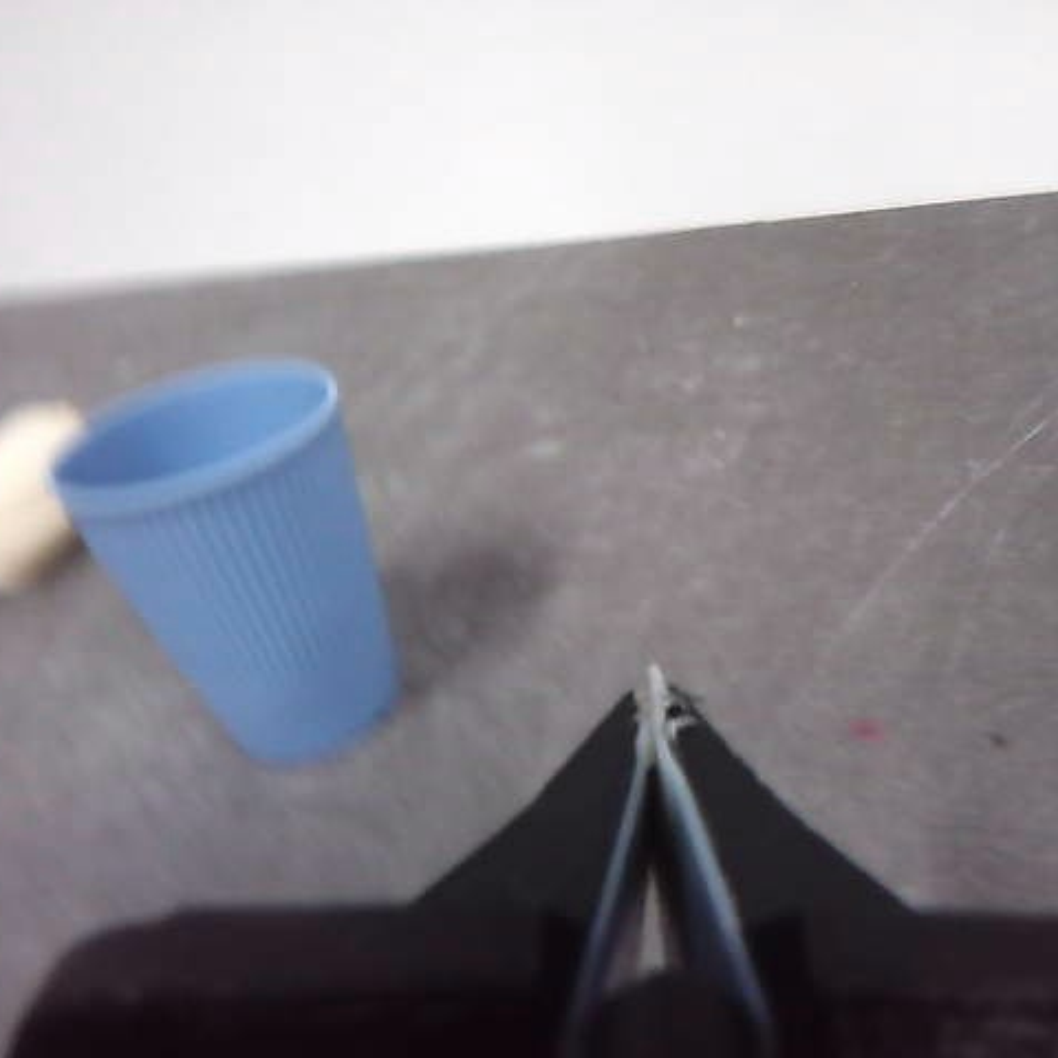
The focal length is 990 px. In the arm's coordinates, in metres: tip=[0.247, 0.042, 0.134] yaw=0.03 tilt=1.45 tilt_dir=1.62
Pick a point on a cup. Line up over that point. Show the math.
Cup: pixel (234, 552)
Going straight down, the gripper lands: below the picture
Gap right in the picture ≈ -0.120 m
Gap up in the picture ≈ 0.131 m
Picture right, in the arm's axes = (cos(yaw), sin(yaw)) = (cos(0.03), sin(0.03)) = (1.000, 0.030)
Picture up, in the arm's axes = (-sin(yaw), cos(yaw)) = (-0.030, 1.000)
Move = gap right × picture right + gap up × picture up = -0.120 × (1.000, 0.030) + 0.131 × (-0.030, 1.000) = (-0.124, 0.127) m
New position = tip + move = (0.247, 0.042) + (-0.124, 0.127) = (0.123, 0.169) m
Length of the move = √((-0.124)² + 0.127²) = 0.177 m
Lined up before moving (within 0.02 m)? 0.177 ≥ 0.02, so no
